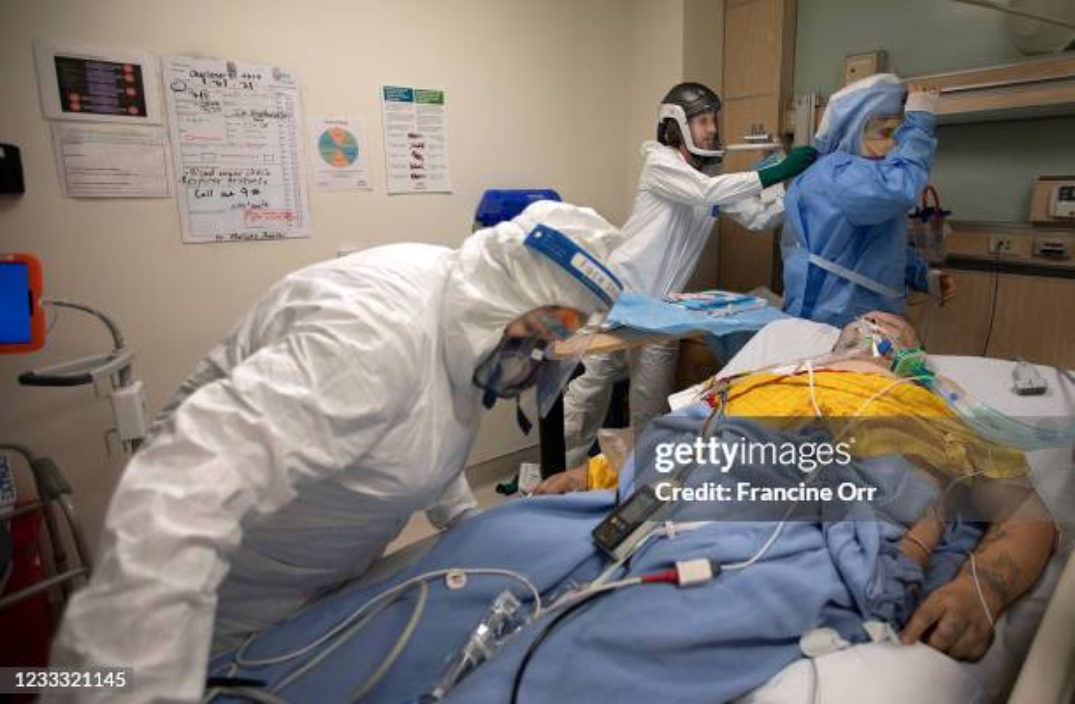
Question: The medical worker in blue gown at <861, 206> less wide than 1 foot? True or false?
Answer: false

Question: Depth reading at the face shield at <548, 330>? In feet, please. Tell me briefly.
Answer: Roughly 3.8 feet.

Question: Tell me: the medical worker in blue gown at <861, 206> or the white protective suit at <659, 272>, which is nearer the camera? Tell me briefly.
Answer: Closer: the medical worker in blue gown

